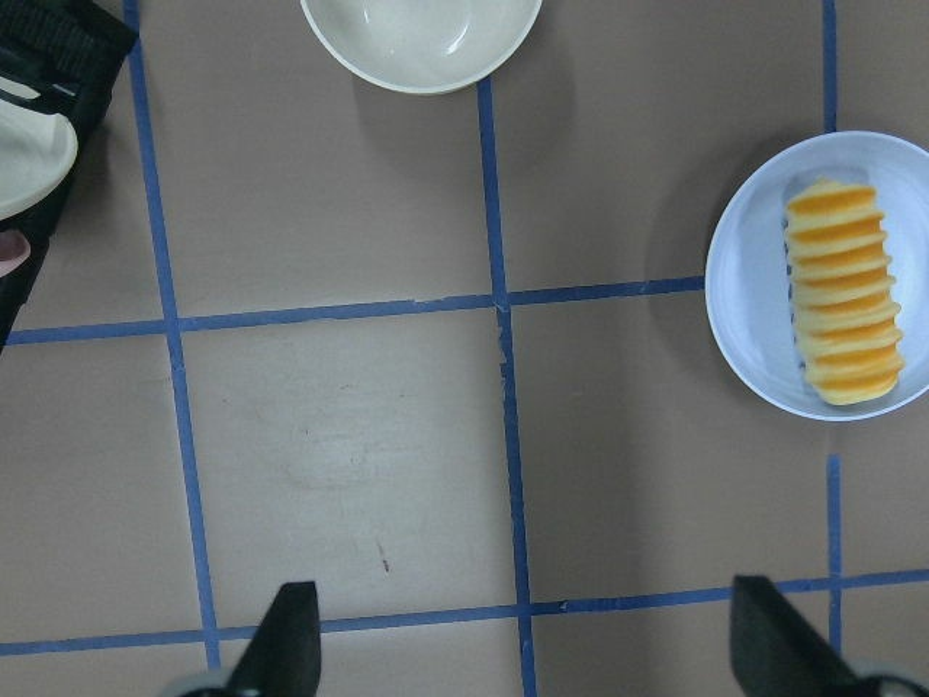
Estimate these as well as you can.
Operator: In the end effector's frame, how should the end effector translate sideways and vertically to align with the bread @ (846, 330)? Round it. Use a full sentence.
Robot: To center the bread @ (846, 330) on the tool axis, the gripper moves 24 cm to the right and 4 cm up.
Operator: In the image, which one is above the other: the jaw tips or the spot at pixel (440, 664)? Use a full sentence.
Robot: In the image, the jaw tips are above the spot at pixel (440, 664).
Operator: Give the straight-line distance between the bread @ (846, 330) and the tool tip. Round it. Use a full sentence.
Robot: The distance separating the bread @ (846, 330) from the fingertips is 38 cm.
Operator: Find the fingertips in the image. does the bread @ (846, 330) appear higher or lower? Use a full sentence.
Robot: The bread @ (846, 330) is higher in the image.
